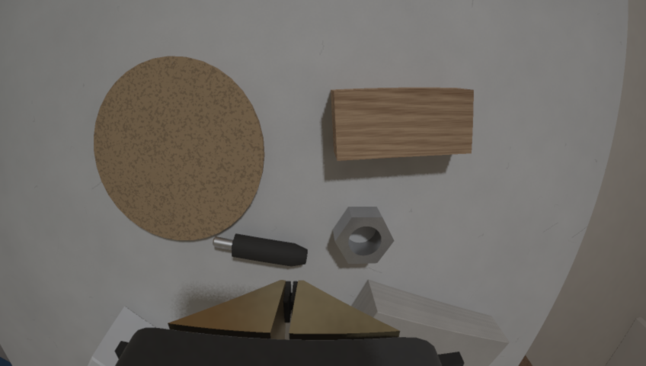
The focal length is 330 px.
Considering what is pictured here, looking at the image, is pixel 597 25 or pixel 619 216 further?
pixel 619 216

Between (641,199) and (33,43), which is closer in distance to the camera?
(33,43)

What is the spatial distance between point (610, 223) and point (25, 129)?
5.409ft

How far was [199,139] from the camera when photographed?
146 millimetres

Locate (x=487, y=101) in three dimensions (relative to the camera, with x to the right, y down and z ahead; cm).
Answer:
(8.5, -4.2, 15.1)

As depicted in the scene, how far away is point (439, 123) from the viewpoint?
0.444ft

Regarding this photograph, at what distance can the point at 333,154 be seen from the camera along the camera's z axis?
15.6 cm

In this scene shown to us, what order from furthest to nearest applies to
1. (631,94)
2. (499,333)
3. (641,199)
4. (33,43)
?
1. (641,199)
2. (631,94)
3. (499,333)
4. (33,43)

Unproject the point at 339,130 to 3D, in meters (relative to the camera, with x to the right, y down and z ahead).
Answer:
(0.007, -0.022, 0.134)

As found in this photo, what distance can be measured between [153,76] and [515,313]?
0.274 metres

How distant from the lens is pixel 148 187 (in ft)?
0.500

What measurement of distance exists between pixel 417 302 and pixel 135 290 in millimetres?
174

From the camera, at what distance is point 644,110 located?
0.850m

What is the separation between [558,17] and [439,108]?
105 mm

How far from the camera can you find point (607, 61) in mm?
144

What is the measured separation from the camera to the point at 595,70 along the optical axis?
0.480 ft

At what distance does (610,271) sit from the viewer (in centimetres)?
108.7
